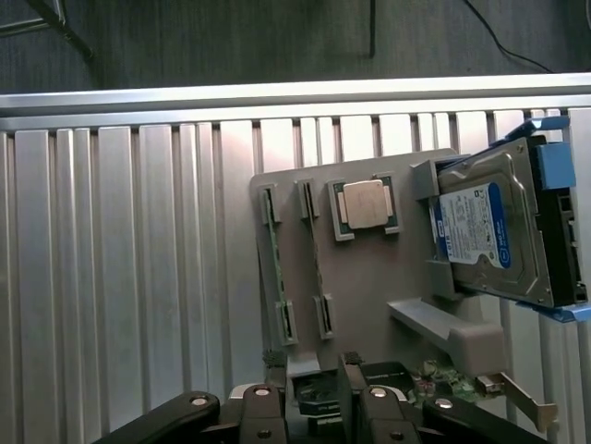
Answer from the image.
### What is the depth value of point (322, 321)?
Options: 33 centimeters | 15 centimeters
33 centimeters

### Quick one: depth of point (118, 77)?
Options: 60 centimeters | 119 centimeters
119 centimeters

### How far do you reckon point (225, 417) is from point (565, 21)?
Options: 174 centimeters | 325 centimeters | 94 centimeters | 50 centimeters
174 centimeters

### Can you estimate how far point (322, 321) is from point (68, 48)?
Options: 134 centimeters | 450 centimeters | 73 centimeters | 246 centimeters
134 centimeters

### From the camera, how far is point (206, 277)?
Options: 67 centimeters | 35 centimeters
35 centimeters

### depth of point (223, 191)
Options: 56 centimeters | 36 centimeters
36 centimeters

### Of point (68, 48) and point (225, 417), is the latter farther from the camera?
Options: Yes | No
No

